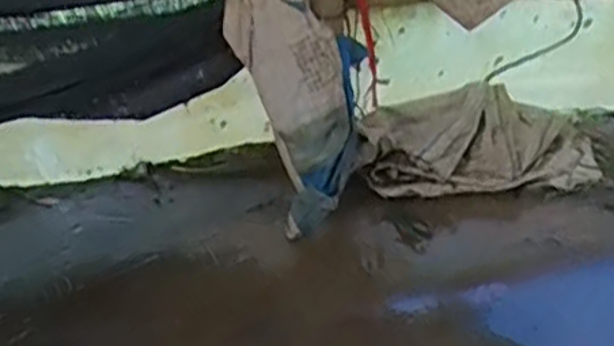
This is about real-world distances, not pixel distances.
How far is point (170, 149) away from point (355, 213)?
372 mm

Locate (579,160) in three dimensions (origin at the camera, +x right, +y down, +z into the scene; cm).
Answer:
(47.2, -2.1, 137.5)

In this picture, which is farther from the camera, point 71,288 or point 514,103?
point 514,103

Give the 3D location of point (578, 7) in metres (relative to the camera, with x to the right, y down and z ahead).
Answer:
(0.456, -0.278, 1.337)

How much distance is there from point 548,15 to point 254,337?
28.69 inches

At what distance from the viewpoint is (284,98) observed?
48.89 inches

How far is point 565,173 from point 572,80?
20.5 centimetres

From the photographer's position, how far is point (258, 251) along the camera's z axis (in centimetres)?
129.1

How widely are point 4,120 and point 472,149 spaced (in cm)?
78.7

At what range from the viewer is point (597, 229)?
1294 mm

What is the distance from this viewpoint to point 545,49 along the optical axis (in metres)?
1.393

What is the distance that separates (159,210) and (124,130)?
155 millimetres

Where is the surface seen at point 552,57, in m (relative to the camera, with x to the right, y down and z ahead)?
(0.434, -0.204, 1.407)

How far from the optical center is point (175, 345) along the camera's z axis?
4.184 ft

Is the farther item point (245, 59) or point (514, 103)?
point (514, 103)

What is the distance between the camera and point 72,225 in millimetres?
1387

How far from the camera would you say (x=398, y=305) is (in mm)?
1279

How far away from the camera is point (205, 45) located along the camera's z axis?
1274 millimetres

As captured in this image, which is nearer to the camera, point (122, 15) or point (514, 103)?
point (122, 15)

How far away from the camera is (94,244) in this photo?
4.521 ft

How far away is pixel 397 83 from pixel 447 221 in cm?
25.6
